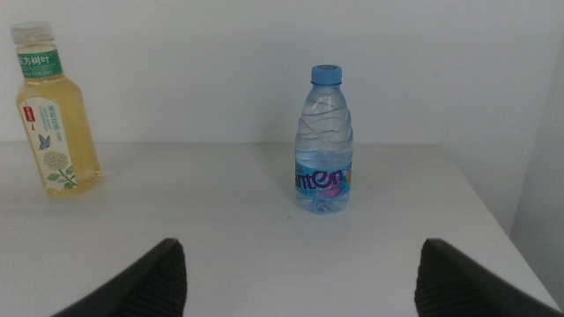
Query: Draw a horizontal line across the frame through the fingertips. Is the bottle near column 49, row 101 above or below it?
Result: Above
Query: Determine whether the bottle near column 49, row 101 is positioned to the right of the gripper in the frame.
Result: No
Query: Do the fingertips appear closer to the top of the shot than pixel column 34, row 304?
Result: Yes
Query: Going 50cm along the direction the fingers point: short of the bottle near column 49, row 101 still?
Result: No
